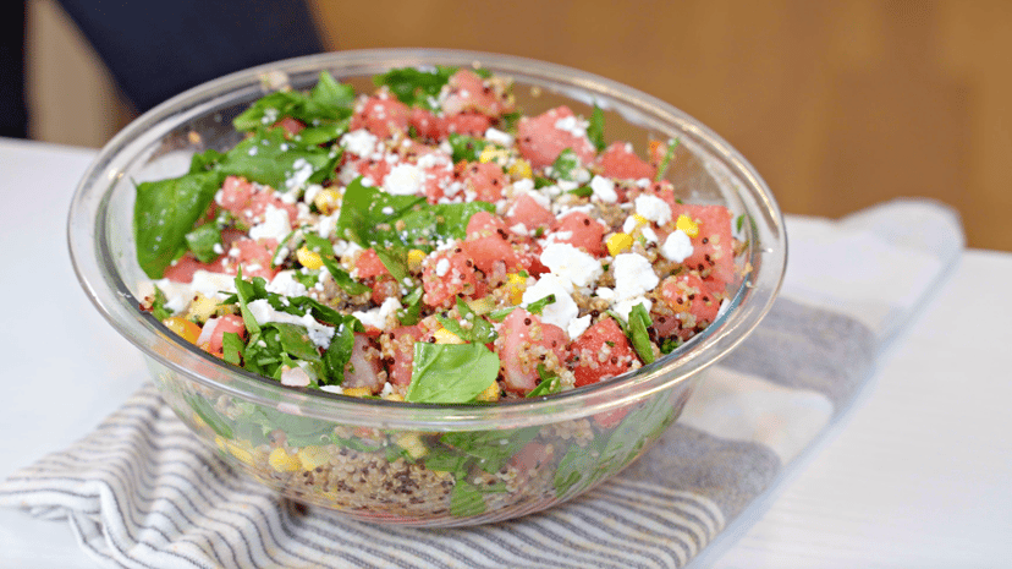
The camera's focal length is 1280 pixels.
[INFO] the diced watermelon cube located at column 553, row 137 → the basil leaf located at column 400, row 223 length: 9.4 cm
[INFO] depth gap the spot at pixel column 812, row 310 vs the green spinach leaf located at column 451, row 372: 18.1 cm
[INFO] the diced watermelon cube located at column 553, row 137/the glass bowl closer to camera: The glass bowl
